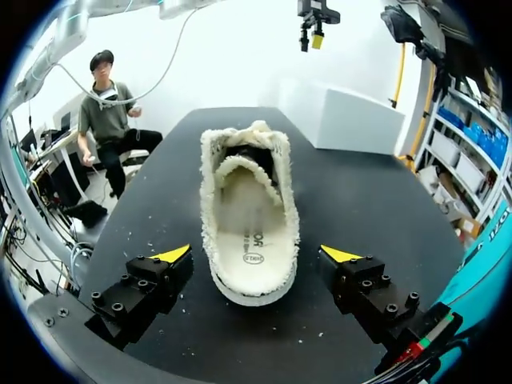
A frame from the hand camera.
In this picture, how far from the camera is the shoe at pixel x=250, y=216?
17.1 centimeters
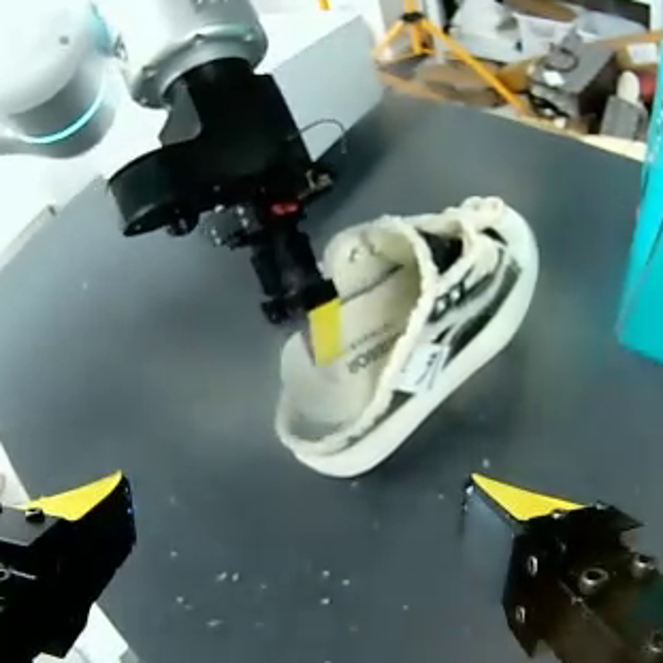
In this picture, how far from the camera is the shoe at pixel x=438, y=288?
24.7 centimeters
